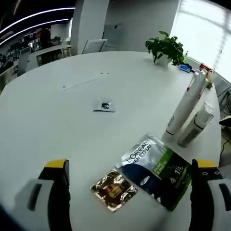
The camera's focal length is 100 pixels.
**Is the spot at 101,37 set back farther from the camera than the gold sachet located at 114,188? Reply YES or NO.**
YES

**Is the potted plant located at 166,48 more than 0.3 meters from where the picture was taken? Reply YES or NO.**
YES

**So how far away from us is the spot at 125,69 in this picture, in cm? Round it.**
57 centimeters

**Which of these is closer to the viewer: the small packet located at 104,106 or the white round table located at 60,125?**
the white round table

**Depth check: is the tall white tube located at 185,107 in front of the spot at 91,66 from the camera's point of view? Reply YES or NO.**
YES

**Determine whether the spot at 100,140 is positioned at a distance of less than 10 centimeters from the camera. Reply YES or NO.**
NO

